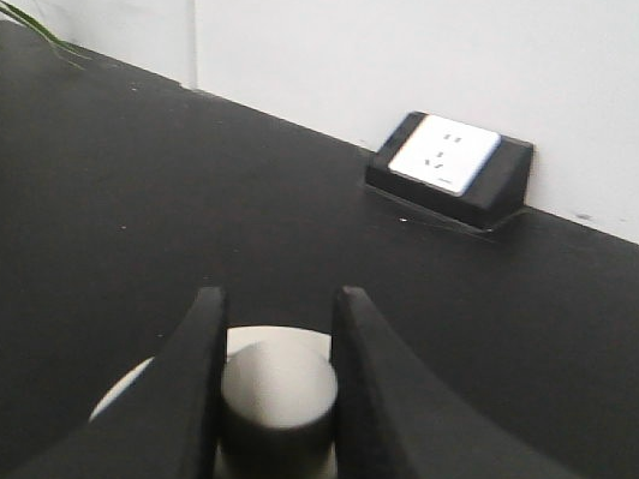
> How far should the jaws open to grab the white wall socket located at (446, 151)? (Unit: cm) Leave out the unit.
9
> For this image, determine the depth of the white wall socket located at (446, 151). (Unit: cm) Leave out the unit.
63
